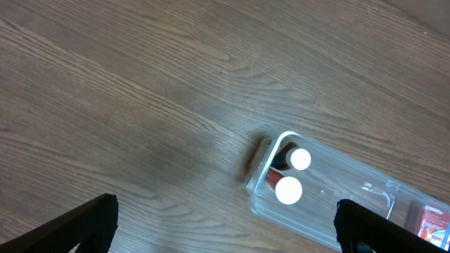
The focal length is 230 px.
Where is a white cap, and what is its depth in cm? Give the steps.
Pixel: (288, 187)
Edge pixels: (288, 176), (288, 204)
Size in the image = 204 - 176 = 28 px
True size ≈ 3.4 cm
Distance = focal length · true size / size in the image = 230 · 3.4 / 28 = 27.9 cm
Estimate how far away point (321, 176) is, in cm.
43.7
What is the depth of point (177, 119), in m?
0.408
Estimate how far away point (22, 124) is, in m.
0.378
